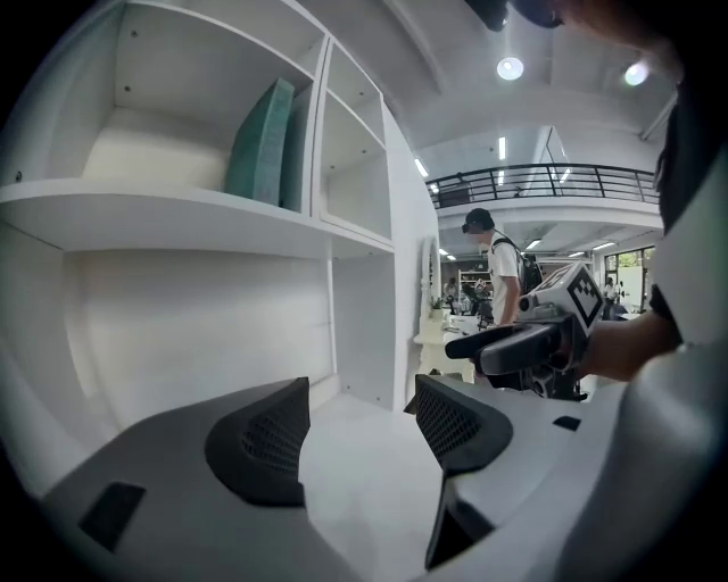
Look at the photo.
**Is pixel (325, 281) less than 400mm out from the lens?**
No

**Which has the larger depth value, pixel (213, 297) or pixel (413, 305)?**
It's pixel (413, 305).

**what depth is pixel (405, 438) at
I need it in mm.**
Roughly 390mm from the viewpoint.

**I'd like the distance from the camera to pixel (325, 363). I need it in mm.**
That's 613mm.

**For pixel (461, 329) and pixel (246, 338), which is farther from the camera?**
It would be pixel (461, 329).

